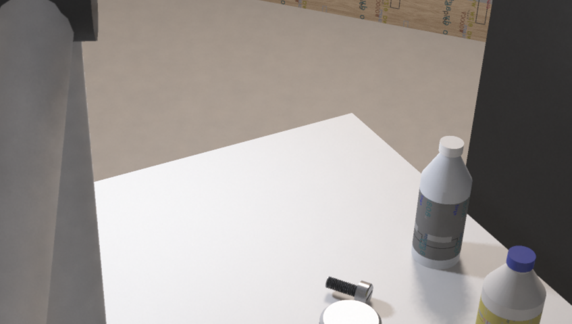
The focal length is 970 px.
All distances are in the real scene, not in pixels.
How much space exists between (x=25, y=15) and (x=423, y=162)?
2315mm

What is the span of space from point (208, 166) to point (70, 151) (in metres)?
0.847

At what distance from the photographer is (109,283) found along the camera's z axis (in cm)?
123.9

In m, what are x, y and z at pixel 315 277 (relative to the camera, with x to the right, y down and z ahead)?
(0.039, 0.150, 1.261)

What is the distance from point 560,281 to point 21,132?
4.372 ft

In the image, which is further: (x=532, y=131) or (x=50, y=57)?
(x=532, y=131)

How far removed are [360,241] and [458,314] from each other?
0.593 feet

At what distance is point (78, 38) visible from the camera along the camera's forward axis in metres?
0.583

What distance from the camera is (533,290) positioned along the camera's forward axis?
1.060 metres

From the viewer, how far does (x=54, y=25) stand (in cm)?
55.5

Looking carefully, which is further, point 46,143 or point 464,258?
point 464,258

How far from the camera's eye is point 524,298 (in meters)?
1.056

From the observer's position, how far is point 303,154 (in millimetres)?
1500

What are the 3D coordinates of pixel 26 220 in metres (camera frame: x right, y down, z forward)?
(-0.132, 0.030, 0.495)

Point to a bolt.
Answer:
(351, 289)

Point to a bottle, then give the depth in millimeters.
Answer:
(512, 291), 1057 millimeters

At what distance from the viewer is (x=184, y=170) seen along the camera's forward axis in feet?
4.774

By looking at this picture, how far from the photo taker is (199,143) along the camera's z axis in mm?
2842

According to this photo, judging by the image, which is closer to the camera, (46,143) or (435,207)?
(46,143)
